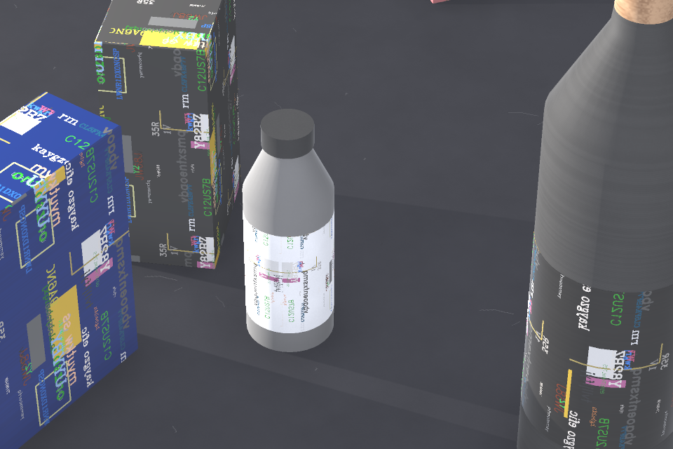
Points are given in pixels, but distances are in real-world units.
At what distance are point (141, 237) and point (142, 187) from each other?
0.129 feet

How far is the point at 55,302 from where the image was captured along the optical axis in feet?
3.73

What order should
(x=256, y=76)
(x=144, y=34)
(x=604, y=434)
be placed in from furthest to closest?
(x=256, y=76) > (x=144, y=34) > (x=604, y=434)

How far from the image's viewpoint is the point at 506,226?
1320mm

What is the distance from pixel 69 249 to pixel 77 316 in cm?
4.9

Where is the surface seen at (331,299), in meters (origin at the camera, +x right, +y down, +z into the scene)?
(-0.003, 0.044, 1.222)

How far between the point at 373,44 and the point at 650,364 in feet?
1.58

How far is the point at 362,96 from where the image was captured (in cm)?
143.1

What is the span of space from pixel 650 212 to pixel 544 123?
69 millimetres

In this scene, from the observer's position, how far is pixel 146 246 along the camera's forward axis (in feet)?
4.20

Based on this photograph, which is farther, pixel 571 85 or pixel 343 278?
pixel 343 278

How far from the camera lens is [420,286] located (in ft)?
4.18

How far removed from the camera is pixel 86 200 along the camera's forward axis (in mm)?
1124

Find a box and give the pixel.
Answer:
(174, 123)

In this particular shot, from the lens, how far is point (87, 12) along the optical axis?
1.51 meters

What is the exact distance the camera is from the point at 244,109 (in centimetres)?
141.9

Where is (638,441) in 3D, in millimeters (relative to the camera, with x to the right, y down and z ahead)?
(161, 115, 1100)

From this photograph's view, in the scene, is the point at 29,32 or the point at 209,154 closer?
the point at 209,154
